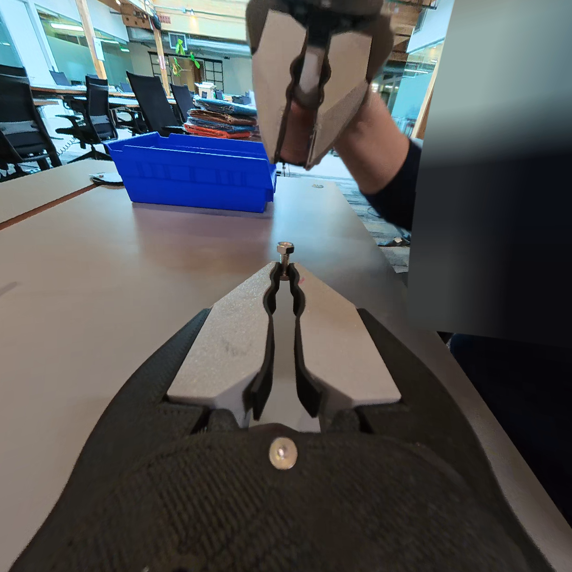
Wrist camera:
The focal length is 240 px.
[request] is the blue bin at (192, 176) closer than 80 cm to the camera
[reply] yes
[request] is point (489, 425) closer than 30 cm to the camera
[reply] yes
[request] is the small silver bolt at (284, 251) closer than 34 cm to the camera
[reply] yes
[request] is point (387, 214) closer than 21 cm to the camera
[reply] no
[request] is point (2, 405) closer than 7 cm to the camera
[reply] no
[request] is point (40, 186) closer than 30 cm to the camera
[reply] no
